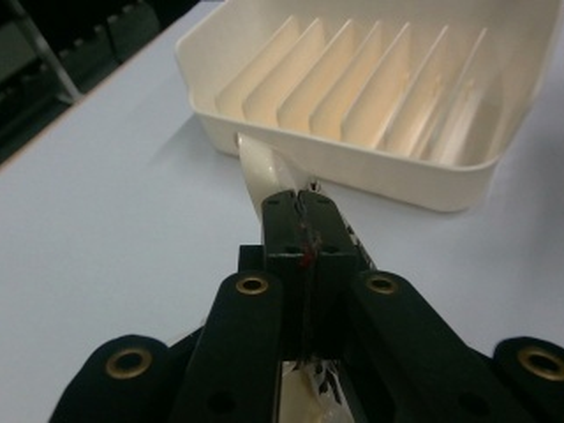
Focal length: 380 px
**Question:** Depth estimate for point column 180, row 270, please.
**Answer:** It's roughly 0.264 meters from the lens.

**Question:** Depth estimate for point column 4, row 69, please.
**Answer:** It's roughly 1.441 meters from the lens.

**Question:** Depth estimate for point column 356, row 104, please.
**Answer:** It's roughly 0.247 meters from the lens.

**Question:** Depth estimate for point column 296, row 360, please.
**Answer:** It's roughly 0.082 meters from the lens.

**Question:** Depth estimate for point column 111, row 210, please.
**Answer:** It's roughly 0.314 meters from the lens.

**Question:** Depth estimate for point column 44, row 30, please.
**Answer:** It's roughly 1.879 meters from the lens.

